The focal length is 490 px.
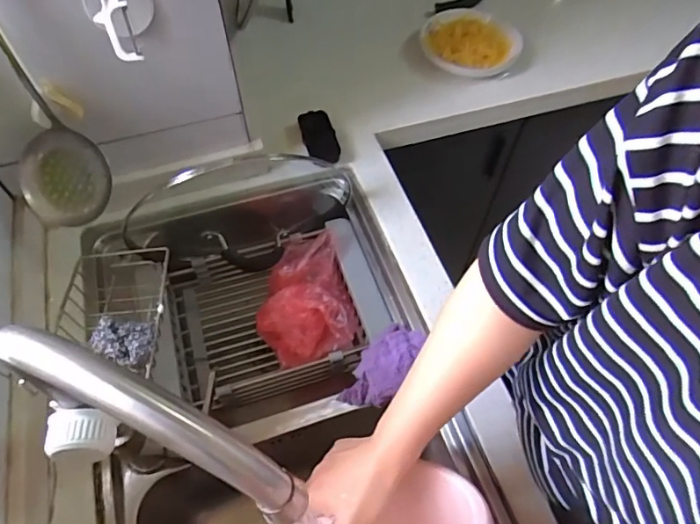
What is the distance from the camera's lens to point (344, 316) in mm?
702

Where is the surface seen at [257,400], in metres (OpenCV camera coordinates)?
(-0.130, 0.194, 0.688)

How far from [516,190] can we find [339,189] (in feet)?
1.871

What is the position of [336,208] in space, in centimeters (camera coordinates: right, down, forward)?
(-2.2, -8.4, 77.8)

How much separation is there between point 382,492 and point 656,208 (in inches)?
12.10

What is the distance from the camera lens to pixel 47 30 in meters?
0.544

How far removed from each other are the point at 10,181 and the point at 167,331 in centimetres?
28.5

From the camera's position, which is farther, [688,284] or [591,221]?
[591,221]

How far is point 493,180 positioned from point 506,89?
27.5cm

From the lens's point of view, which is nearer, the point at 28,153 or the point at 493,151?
the point at 28,153

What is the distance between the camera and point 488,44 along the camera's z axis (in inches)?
37.70

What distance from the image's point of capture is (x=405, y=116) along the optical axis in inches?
33.94

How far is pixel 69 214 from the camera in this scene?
0.590m

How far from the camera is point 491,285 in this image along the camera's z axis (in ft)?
1.249

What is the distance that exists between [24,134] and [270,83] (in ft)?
1.600

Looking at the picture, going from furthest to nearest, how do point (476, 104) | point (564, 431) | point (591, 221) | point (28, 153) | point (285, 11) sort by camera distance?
point (285, 11) → point (476, 104) → point (28, 153) → point (564, 431) → point (591, 221)

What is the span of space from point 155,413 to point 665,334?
0.924 ft

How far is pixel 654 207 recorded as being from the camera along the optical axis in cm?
27.1

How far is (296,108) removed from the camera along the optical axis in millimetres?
979

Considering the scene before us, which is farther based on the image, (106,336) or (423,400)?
(106,336)

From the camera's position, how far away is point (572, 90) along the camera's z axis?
37.88 inches

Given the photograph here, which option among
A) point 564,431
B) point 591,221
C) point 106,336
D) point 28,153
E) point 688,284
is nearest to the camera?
point 688,284

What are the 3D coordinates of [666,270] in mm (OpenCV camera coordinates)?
(174, 5, 270)
